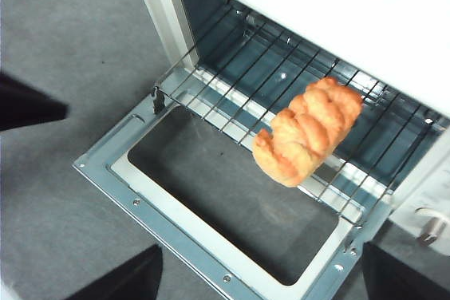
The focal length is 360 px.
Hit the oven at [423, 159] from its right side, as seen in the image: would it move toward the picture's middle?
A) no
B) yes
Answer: B
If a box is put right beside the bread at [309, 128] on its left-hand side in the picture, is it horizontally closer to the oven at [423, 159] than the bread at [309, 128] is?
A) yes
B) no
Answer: B
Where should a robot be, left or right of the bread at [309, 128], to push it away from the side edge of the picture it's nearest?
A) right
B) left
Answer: A
